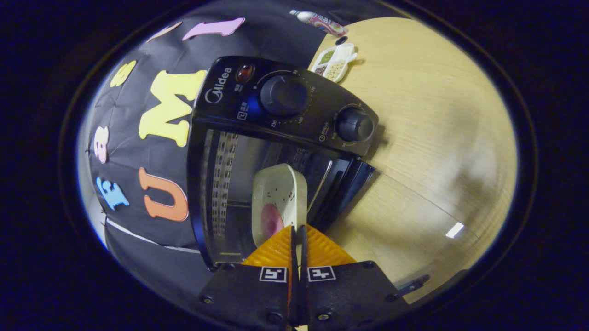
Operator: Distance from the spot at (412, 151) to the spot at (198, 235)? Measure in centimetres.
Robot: approximately 27.4 cm
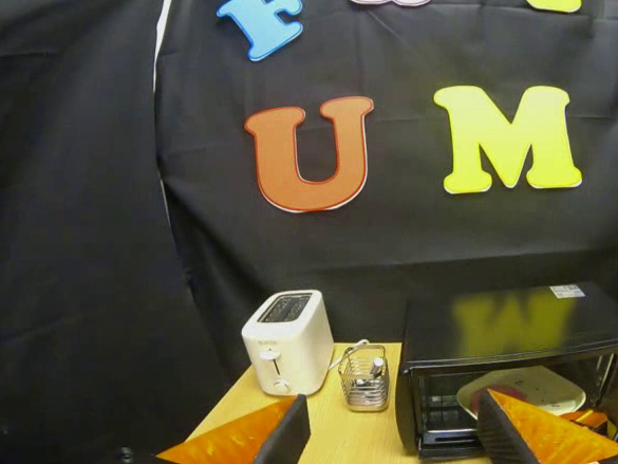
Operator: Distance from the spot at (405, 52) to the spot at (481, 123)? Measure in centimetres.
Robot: approximately 26.5 cm
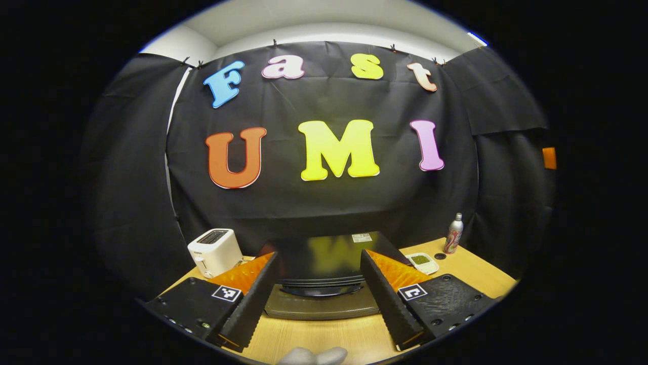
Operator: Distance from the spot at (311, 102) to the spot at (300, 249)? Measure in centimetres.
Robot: approximately 65.5 cm
